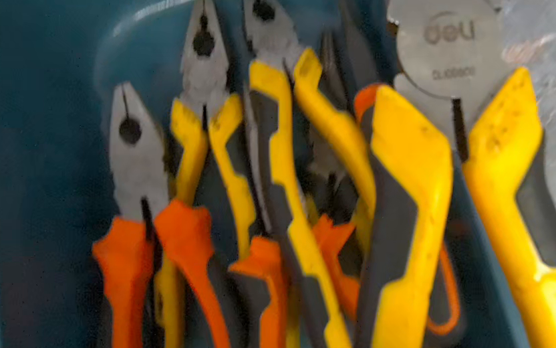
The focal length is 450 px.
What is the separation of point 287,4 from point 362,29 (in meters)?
0.050

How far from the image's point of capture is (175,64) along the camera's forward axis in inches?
9.58

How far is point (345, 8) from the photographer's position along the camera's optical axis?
21.0 centimetres

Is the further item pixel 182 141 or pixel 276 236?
pixel 182 141

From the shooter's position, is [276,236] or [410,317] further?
[276,236]

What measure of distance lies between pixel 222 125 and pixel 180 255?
0.057 meters

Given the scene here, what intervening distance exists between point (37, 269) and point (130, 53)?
0.108m

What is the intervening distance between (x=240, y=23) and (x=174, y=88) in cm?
4.6

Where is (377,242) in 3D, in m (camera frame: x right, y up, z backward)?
(0.019, -0.012, -0.085)

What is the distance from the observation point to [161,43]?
24.6 cm

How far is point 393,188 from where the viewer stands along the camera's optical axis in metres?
0.084

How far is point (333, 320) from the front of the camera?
16.5 cm

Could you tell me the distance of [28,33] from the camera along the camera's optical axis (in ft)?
0.694

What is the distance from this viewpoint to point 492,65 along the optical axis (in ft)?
0.296

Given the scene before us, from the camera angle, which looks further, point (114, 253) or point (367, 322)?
point (114, 253)

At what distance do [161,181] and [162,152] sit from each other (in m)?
0.012

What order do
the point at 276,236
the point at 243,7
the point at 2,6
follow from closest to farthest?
the point at 276,236
the point at 2,6
the point at 243,7

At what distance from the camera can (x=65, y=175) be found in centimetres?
21.4

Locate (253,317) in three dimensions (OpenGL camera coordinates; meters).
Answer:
(-0.007, -0.051, -0.185)

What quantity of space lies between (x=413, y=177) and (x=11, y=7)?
0.191 meters

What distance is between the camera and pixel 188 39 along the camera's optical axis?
22.8 cm

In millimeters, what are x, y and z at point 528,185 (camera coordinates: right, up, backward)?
(46, -2, -76)

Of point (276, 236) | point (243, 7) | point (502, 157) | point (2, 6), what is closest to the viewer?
point (502, 157)
